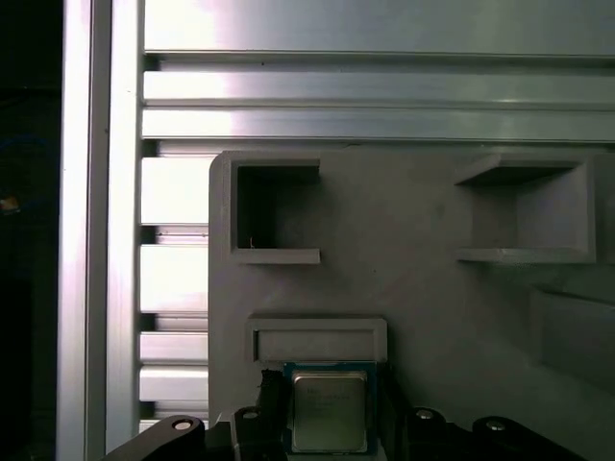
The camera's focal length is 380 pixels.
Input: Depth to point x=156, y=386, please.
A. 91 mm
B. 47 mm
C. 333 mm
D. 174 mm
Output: D.
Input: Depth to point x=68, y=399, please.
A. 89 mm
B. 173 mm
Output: B.
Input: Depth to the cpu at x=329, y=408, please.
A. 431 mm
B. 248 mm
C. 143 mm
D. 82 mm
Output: C.
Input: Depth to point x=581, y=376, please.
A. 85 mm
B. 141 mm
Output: B.
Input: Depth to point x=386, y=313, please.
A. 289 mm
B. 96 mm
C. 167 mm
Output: C.
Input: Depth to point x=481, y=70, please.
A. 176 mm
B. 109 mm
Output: A.
